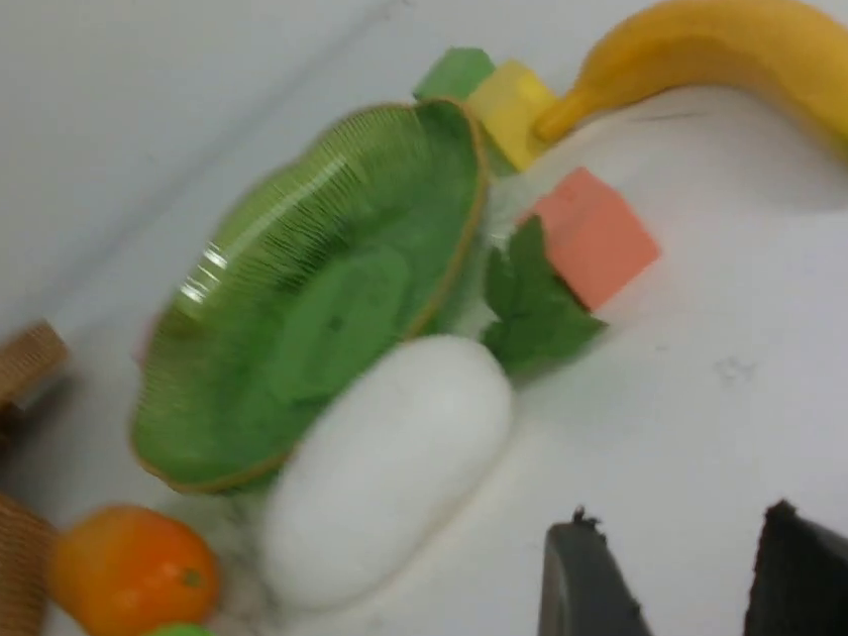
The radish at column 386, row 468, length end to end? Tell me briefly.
At full length, the radish at column 386, row 468 measures close to 0.132 m.
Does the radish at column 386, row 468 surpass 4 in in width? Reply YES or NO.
NO
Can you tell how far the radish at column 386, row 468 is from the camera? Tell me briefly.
In this image, the depth of the radish at column 386, row 468 is roughly 0.341 m.
